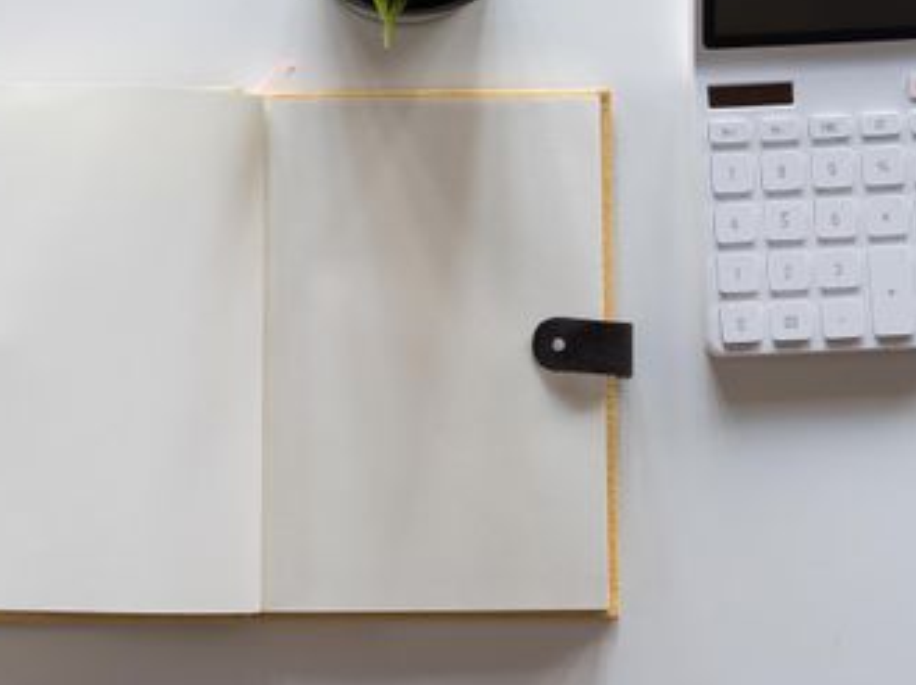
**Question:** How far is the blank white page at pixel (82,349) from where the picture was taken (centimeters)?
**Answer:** 75cm

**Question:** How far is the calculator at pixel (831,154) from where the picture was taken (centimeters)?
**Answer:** 76cm

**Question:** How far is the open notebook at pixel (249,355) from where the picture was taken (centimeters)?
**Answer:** 75cm

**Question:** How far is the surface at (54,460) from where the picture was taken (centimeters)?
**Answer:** 74cm

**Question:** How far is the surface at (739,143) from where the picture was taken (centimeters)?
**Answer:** 76cm

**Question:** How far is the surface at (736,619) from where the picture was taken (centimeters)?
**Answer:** 77cm

